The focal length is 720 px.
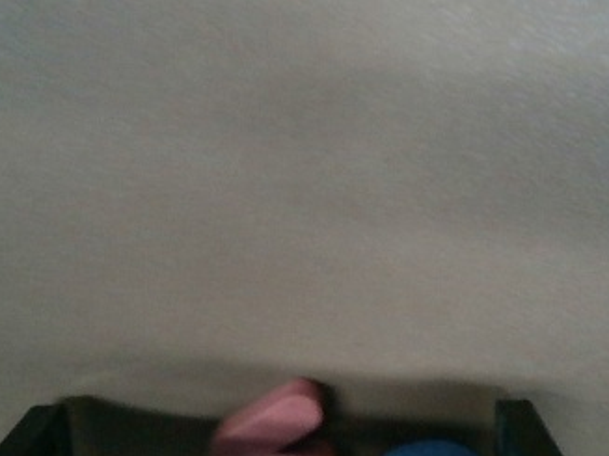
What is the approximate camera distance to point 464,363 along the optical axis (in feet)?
0.494

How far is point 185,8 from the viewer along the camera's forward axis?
5.24 inches

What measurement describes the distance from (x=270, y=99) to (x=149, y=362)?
2.36 inches

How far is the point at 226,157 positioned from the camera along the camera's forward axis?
14.1 cm

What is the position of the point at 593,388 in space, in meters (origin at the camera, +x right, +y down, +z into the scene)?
(0.060, 0.033, 0.151)

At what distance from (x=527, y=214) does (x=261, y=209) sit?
0.172 feet

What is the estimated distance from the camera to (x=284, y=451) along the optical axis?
15.2 cm

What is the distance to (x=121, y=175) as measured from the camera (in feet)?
0.468

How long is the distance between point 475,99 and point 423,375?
58 millimetres

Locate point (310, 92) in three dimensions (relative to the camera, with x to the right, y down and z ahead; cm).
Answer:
(0.1, -2.6, 13.6)

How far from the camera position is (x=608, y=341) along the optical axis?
14.8cm

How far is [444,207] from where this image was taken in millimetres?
142

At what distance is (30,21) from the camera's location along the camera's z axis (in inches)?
5.32

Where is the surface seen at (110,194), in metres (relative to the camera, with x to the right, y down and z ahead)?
(-0.038, -0.007, 0.144)

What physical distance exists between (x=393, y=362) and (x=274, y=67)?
2.54 inches

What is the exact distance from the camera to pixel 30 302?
151 mm
